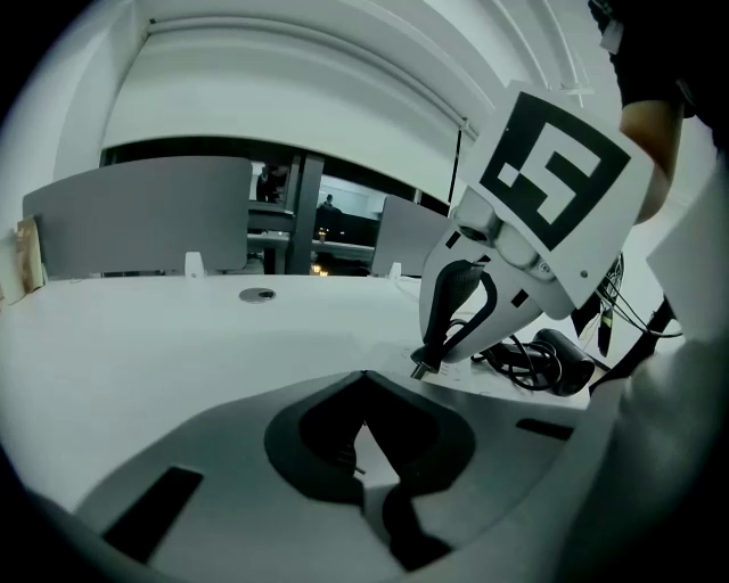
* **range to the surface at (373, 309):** 0.334m
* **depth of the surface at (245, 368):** 0.144m
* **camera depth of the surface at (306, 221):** 0.656m
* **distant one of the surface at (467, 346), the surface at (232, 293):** the surface at (232, 293)
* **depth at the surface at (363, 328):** 0.264m
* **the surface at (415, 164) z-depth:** 0.753m
